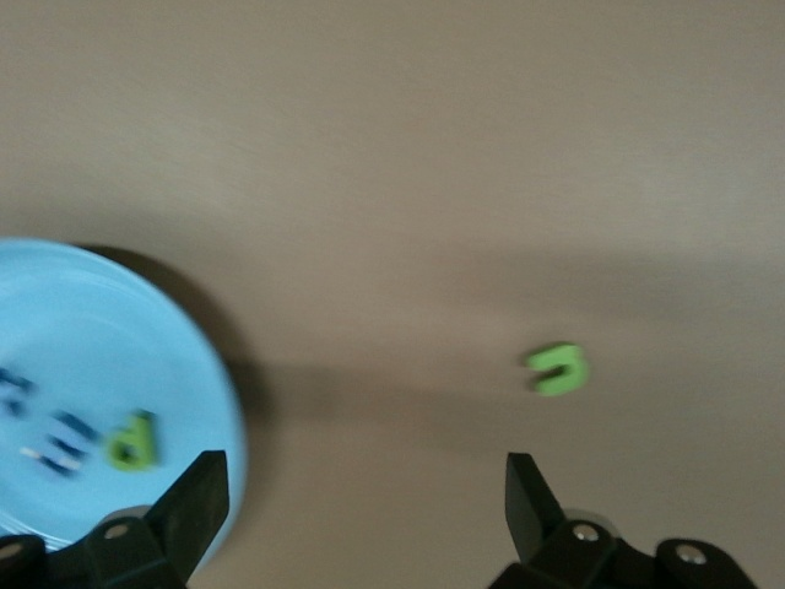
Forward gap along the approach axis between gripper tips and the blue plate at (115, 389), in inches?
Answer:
3.6
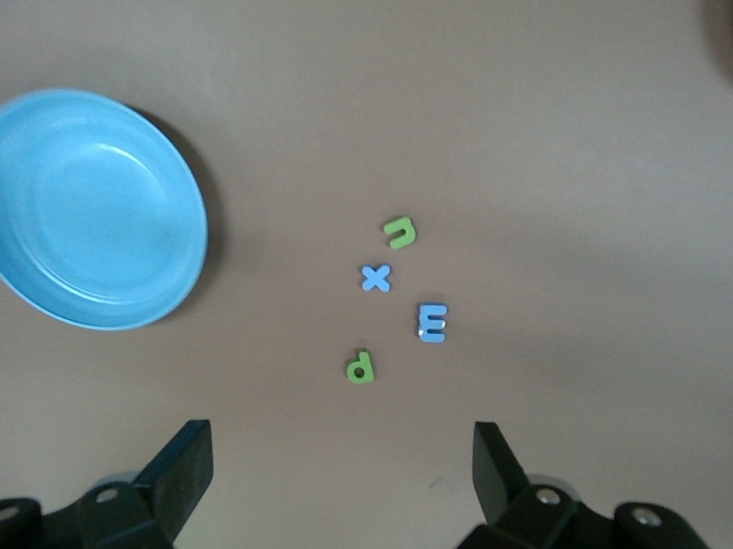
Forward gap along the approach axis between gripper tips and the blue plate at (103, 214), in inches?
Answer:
9.0
